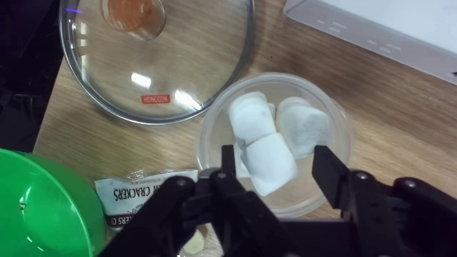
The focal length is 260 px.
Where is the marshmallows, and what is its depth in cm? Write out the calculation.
Location: (270, 162)
Edge pixels: (257, 140), (281, 186)
Size in the image = √((281 − 257)² + (186 − 140)²) = 52 px
Real size ≈ 3.0 cm
Distance = focal length × real size / size in the image = 260 × 3.0 / 52 = 15.0 cm
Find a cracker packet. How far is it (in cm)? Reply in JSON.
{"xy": [125, 200], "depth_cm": 23.7}
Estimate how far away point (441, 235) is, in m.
0.100
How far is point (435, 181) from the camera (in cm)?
21.2
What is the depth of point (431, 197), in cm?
10.6
